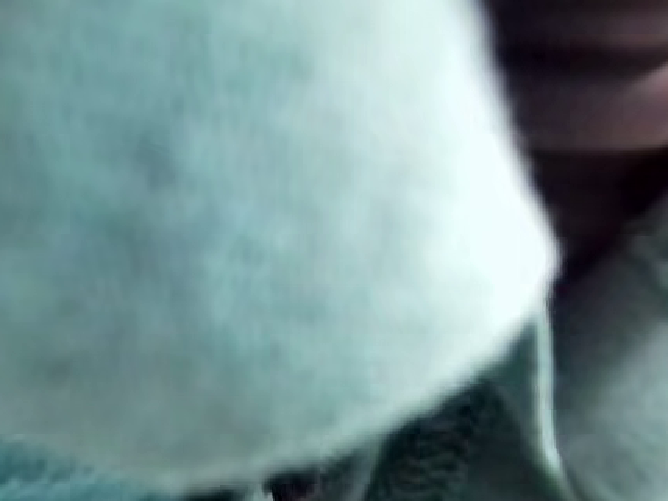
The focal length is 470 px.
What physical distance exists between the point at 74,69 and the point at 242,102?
0.078ft

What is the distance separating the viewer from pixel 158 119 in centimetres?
5.5

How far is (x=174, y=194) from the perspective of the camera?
42 mm

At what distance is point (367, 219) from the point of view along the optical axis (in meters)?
0.049

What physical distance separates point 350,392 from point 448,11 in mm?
39

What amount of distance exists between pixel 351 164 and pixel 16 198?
0.101 feet

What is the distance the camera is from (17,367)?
0.042 meters

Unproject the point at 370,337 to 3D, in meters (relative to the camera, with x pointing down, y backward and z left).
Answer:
(0.009, -0.051, -0.004)

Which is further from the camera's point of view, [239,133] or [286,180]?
[286,180]

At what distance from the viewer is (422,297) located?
53 millimetres

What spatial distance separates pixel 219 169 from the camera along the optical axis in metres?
0.059

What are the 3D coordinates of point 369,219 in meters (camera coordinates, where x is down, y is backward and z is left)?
(-0.003, -0.049, -0.003)

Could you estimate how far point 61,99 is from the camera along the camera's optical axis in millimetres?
50

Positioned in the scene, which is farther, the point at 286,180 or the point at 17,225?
the point at 286,180

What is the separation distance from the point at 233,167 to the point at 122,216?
0.021 meters

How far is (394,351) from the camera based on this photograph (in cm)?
5.3

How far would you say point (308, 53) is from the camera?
0.137ft

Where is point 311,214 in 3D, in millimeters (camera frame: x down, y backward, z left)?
(-5, -65, 3)

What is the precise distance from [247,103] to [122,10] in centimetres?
2.2
